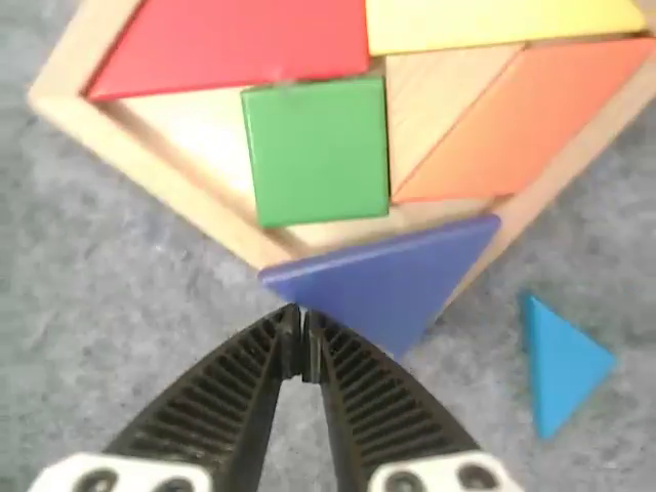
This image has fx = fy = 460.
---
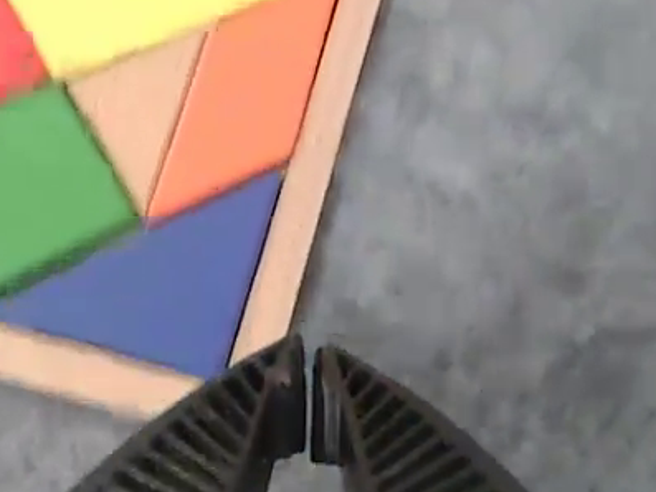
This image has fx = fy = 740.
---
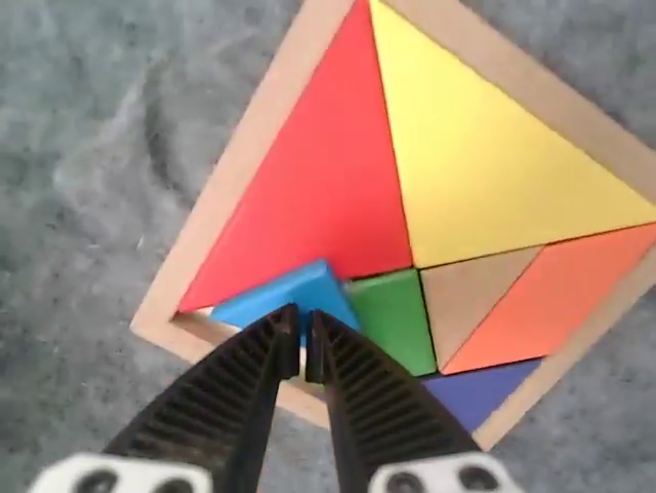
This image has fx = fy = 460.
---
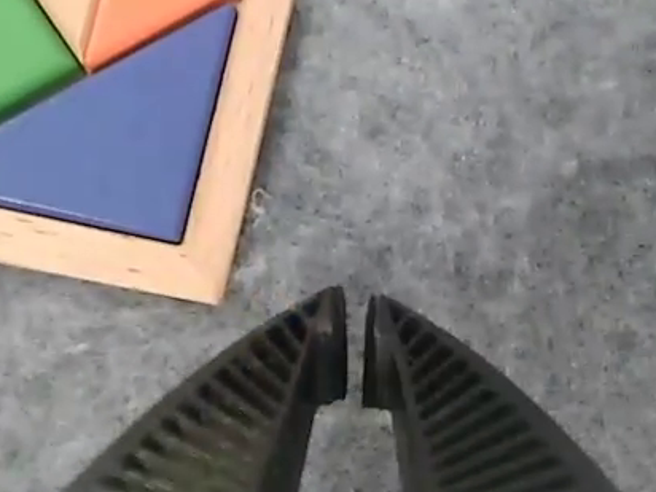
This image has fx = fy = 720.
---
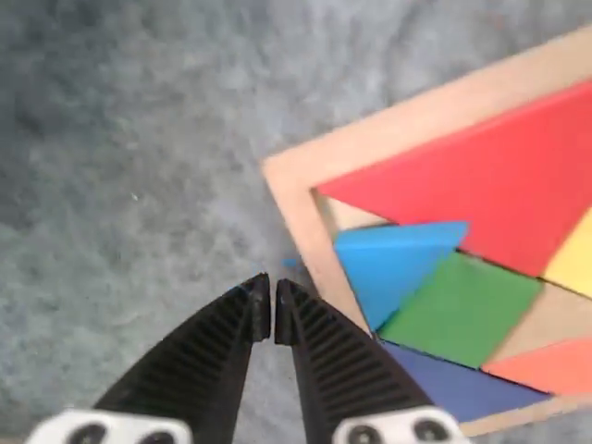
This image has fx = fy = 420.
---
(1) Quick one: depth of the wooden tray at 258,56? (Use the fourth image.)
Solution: about 141 mm
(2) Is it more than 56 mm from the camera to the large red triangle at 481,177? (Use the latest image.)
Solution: yes
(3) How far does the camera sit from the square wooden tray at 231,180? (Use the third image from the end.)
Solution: about 121 mm
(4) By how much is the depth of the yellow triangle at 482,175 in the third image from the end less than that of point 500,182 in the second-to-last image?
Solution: 32 mm
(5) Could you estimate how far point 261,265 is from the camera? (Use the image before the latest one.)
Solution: about 145 mm
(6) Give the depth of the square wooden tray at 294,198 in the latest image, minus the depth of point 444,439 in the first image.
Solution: 28 mm
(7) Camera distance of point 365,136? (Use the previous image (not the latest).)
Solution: about 151 mm
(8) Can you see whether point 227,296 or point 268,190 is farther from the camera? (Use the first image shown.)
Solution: point 227,296
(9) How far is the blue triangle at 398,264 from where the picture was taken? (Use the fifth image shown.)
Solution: about 115 mm
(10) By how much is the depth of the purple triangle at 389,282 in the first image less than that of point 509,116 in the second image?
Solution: 62 mm
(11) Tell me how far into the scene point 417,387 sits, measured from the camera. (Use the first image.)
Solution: about 94 mm
